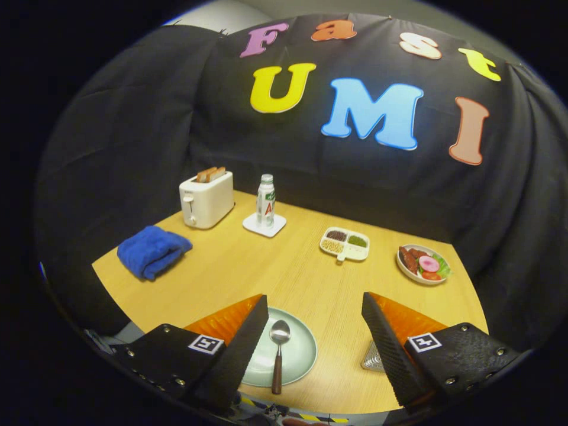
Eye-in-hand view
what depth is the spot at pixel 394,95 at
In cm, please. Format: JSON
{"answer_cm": 48.9}
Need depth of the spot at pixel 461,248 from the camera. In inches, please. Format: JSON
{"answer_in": 22.3}
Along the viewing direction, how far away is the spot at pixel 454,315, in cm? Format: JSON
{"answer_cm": 28.2}
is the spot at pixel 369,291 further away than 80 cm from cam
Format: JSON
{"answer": false}
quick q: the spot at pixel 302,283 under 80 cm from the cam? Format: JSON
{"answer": true}
